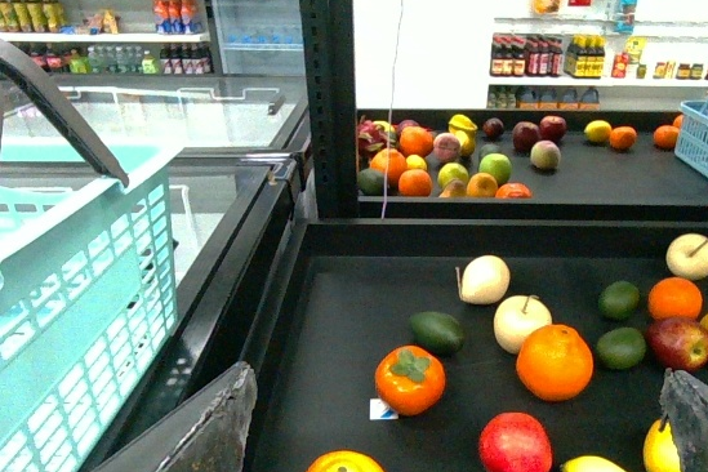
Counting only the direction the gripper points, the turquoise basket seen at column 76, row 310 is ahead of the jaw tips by 22.4cm.
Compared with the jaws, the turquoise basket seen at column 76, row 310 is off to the left.
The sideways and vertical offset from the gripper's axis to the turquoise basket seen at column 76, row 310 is 24.6cm left and 13.2cm down.
